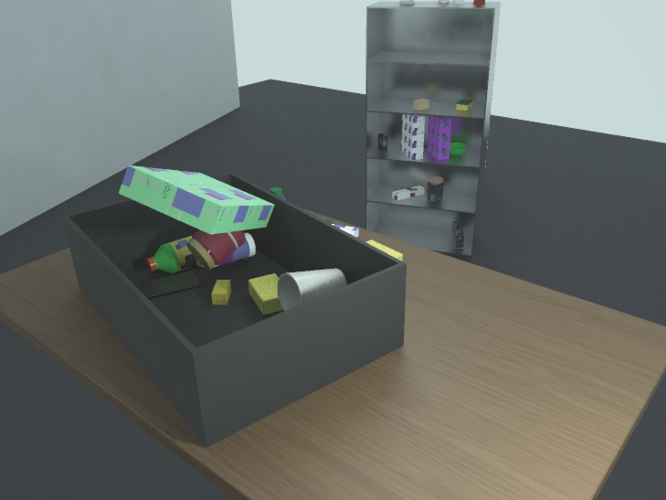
How much distance lies between the sponge at (265, 294) and the block at (221, 292), point to point?
Around 0.3 ft

What is the distance between the camera and the sponge at (265, 294)?
Around 4.0 ft

From the camera, how far is the jar at (214, 246)?
Around 4.1 ft

Work out whether the cup at (307, 286) or point (79, 224) is the more distant one.
Point (79, 224)

I'm wondering how far the cup at (307, 286) is from point (209, 297).
Around 1.0 ft

Is point (203, 375) nearer to the camera than point (248, 290), or the other way round?
Point (203, 375)

